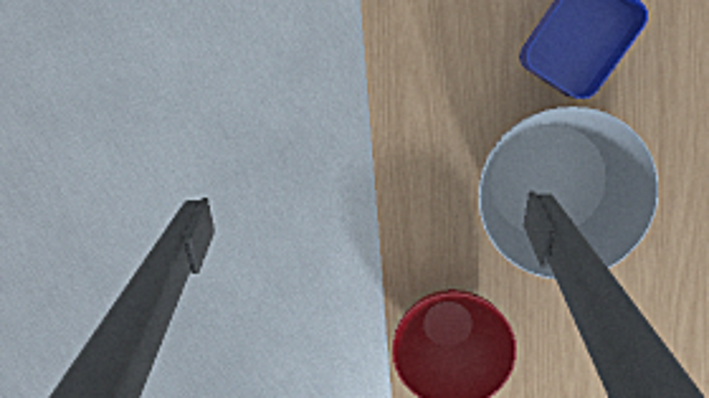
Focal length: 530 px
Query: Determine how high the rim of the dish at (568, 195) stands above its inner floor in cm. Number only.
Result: 4.7
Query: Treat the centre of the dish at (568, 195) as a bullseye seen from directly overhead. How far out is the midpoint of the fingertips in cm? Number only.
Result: 13.7
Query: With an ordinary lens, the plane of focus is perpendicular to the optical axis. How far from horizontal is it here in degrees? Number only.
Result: 15
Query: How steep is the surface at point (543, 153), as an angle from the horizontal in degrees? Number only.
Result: 0
